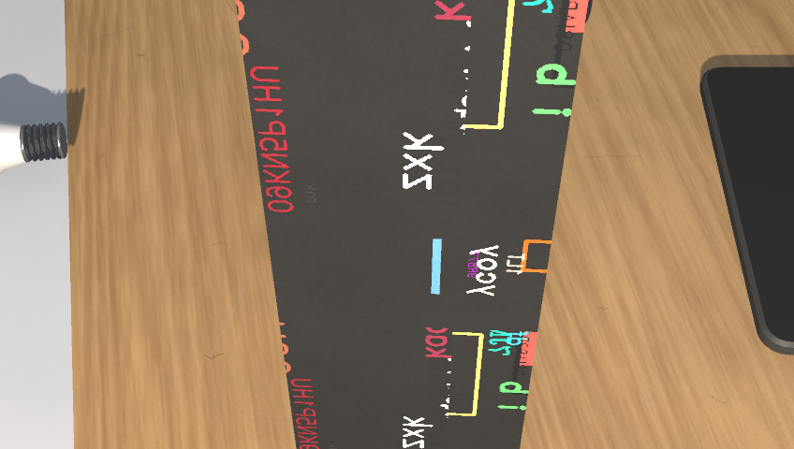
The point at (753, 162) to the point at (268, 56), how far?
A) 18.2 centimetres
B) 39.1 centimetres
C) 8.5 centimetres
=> B
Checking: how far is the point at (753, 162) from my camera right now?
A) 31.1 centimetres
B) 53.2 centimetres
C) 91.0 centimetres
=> B
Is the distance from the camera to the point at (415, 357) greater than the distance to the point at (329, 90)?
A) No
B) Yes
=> B
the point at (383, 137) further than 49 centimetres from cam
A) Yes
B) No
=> B
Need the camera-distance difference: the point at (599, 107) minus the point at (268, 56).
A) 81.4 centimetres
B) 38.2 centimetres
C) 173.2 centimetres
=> B
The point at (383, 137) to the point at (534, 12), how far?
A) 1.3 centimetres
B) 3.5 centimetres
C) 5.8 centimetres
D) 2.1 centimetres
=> B
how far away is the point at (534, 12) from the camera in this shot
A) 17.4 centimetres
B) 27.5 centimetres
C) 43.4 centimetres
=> A
